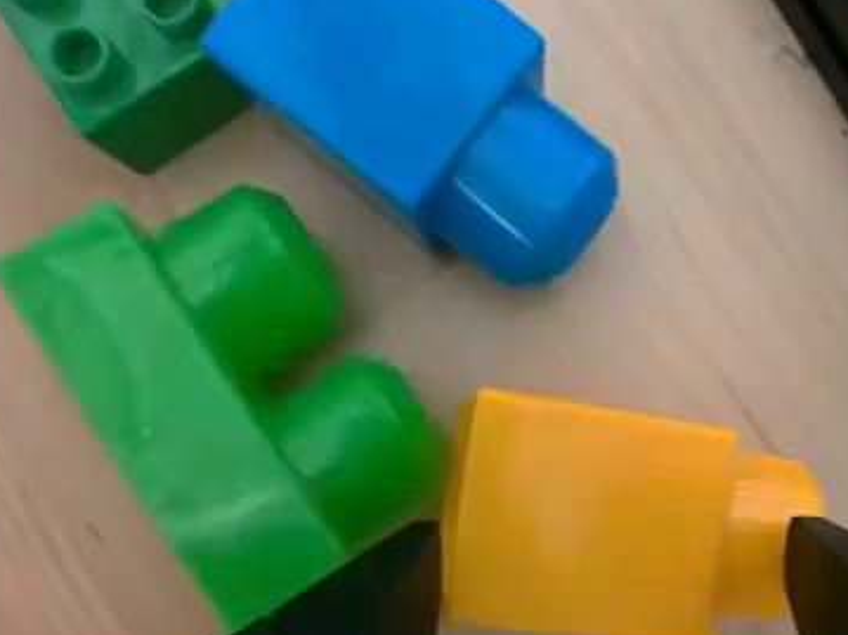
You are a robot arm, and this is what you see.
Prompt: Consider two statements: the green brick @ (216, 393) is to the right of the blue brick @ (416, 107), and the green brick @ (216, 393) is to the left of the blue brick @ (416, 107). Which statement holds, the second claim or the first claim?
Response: the second claim

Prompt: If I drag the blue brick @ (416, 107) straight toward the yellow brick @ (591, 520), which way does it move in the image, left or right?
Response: right

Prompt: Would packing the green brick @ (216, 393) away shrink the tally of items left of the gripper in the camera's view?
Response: yes

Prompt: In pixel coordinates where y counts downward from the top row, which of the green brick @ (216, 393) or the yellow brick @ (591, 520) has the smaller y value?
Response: the green brick

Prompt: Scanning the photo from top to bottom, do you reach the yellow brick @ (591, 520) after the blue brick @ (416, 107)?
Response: yes

